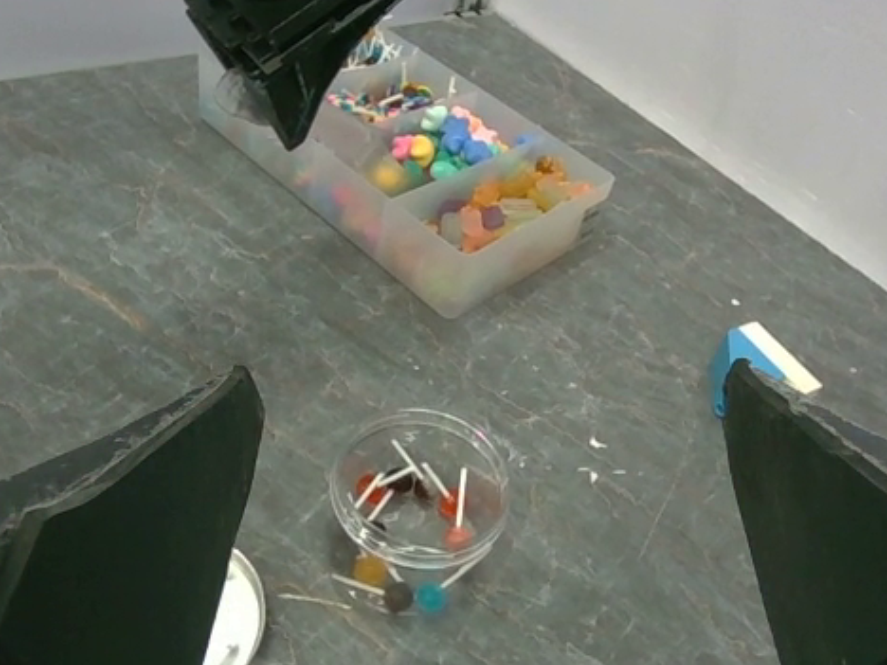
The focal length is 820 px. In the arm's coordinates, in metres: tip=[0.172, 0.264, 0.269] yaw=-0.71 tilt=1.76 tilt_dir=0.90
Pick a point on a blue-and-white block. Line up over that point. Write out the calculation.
Blue-and-white block: pixel (751, 338)
Spot straight below the gripper: below the image
Offset right in the image ≈ 0.227 m
Offset up in the image ≈ 0.296 m
Image right, in the arm's axes = (cos(yaw), sin(yaw)) = (cos(-0.71), sin(-0.71)) = (0.758, -0.652)
Image up, in the arm's axes = (-sin(yaw), cos(yaw)) = (0.652, 0.758)
Move = offset right · image right + offset up · image up = 0.227 · (0.758, -0.652) + 0.296 · (0.652, 0.758) = (0.365, 0.076) m
Goal = tip + move = (0.172, 0.264) + (0.365, 0.076) = (0.537, 0.340) m
Distance to move = √(0.365² + 0.076²) = 0.373 m
Lined up before moving (within 0.02 m)? 0.373 ≥ 0.02, so no
